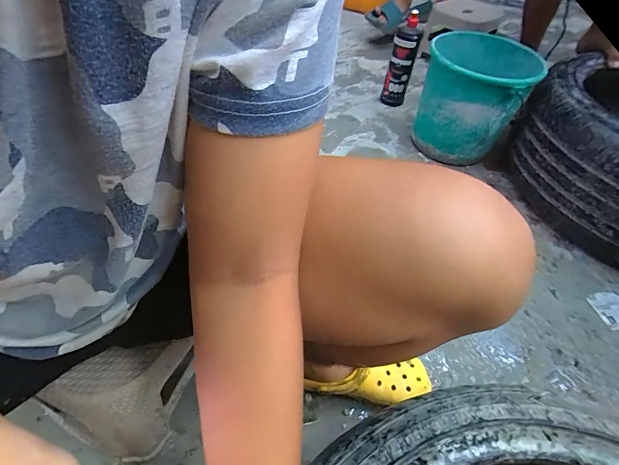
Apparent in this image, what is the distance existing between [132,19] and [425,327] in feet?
0.714

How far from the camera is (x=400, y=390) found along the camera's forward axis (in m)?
0.532

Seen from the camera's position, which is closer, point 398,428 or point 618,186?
point 398,428

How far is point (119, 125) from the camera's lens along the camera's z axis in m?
0.159

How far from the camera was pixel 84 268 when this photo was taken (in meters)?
0.237

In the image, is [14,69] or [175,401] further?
[175,401]

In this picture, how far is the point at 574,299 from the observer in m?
0.711

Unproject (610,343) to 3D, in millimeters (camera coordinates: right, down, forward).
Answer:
(575, 212, 658)

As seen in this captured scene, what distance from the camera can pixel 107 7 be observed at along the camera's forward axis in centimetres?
13.3

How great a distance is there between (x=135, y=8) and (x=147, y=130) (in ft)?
0.160

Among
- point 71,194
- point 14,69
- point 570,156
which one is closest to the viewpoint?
point 14,69

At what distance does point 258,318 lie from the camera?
20.7cm

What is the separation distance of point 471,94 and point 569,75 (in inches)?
7.98

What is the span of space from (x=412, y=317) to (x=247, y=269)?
0.343 feet

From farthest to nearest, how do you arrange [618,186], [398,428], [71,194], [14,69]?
[618,186] → [398,428] → [71,194] → [14,69]

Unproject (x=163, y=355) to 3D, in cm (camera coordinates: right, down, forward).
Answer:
(-17.7, 14.8, 41.6)

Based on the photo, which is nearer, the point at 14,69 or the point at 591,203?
the point at 14,69

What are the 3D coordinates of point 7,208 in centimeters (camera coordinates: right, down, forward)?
(-14.4, -1.2, 16.4)

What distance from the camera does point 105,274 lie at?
0.228 metres

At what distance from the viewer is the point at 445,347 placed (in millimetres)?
641

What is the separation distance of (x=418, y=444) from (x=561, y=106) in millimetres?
739

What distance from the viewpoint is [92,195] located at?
0.197 metres

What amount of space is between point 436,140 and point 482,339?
529mm
